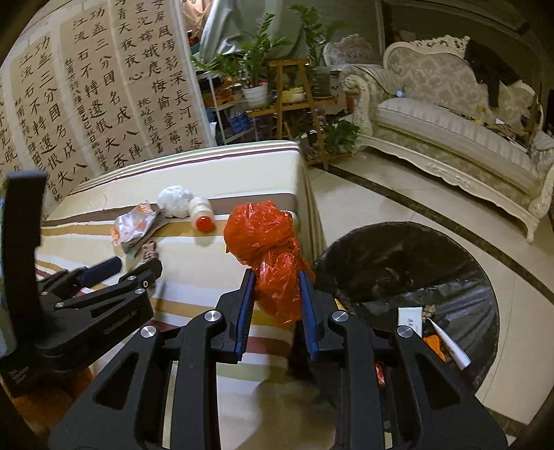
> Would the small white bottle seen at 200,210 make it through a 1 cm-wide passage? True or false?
False
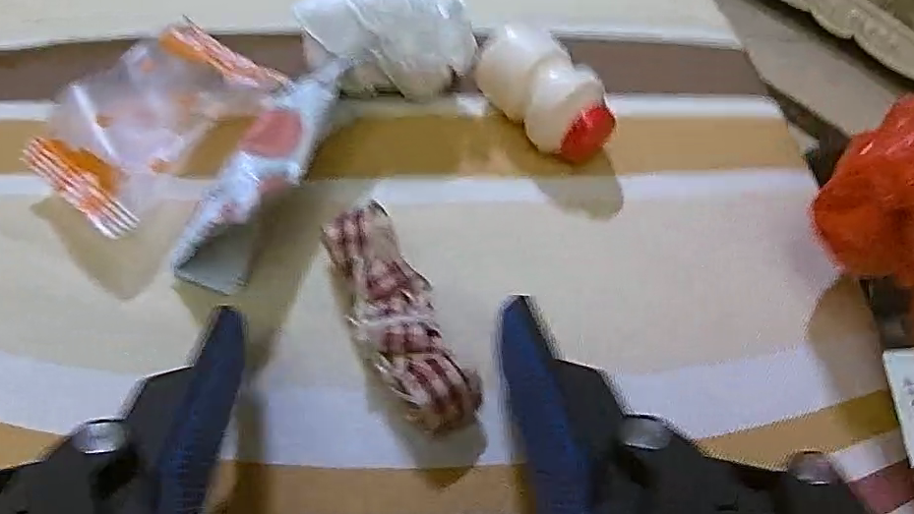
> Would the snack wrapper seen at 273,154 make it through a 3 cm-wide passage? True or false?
True
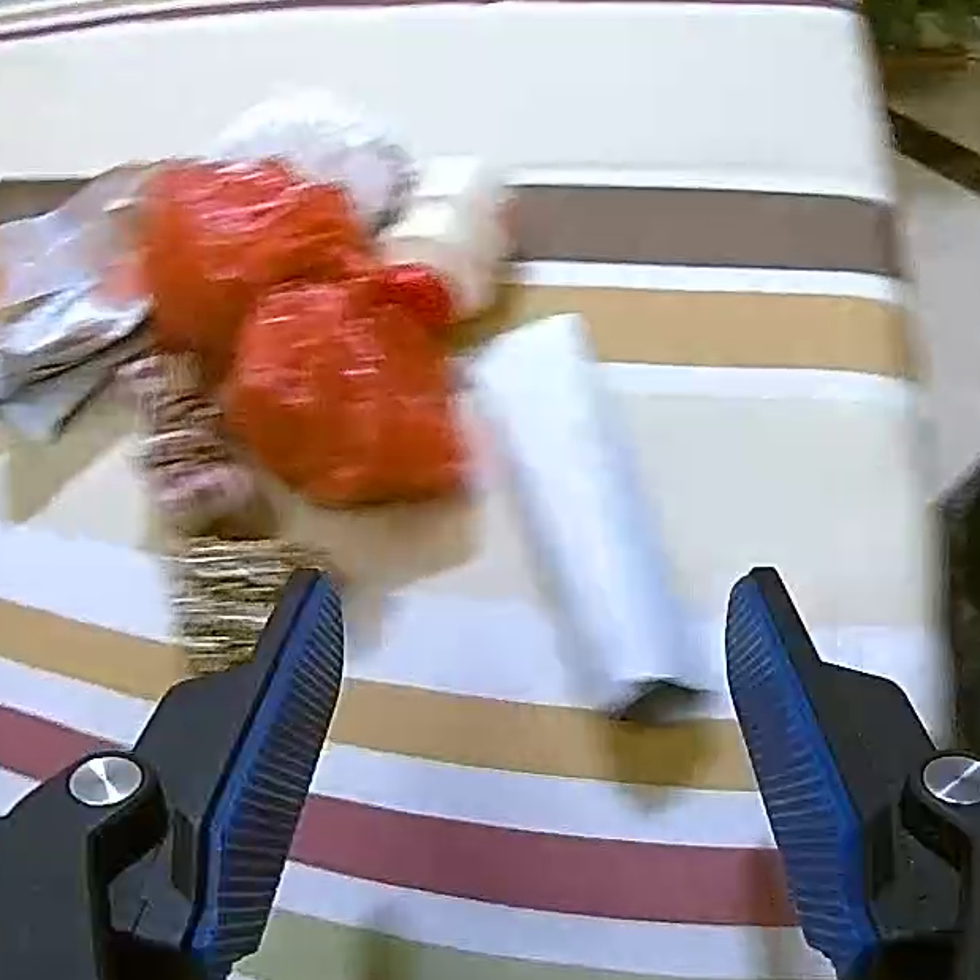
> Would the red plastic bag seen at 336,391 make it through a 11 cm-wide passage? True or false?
True
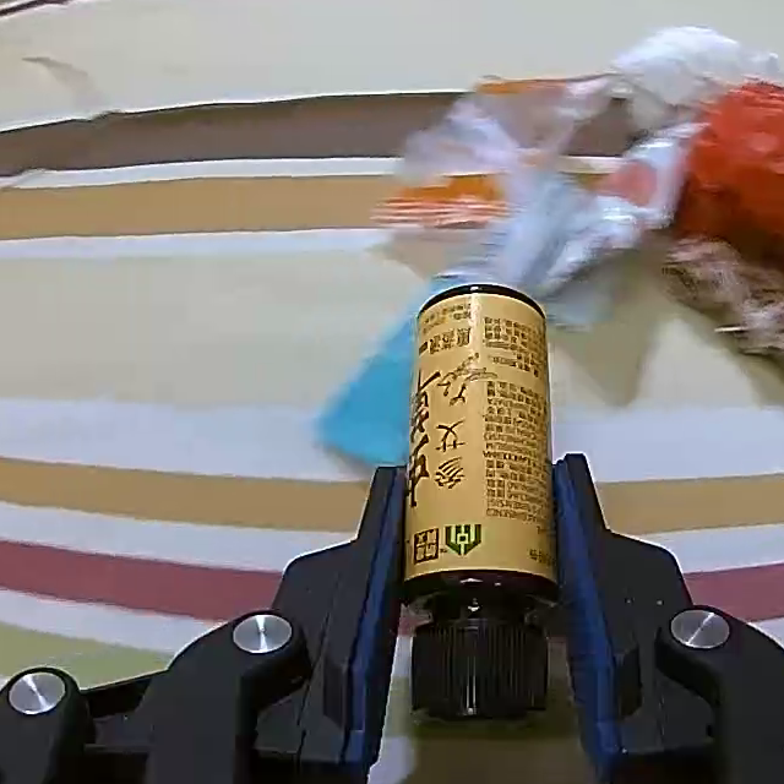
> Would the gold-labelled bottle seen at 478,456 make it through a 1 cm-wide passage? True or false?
False
